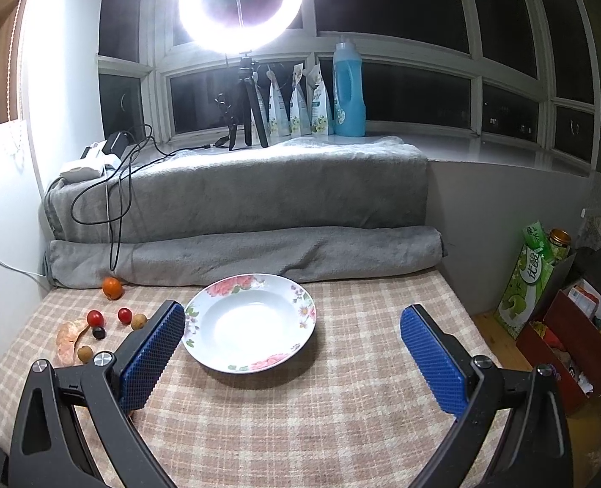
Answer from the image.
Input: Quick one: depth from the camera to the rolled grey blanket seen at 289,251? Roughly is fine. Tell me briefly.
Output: It's about 43 cm away.
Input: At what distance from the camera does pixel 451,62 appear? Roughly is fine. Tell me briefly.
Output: Pixel 451,62 sits about 89 cm away.
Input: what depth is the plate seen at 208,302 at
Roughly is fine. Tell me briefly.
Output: About 36 cm.
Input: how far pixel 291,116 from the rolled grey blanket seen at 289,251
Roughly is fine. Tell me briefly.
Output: approx 49 cm
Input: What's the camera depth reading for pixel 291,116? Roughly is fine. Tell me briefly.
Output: I'd say 72 cm.
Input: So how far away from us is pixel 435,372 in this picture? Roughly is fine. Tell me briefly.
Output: That's 8 cm.
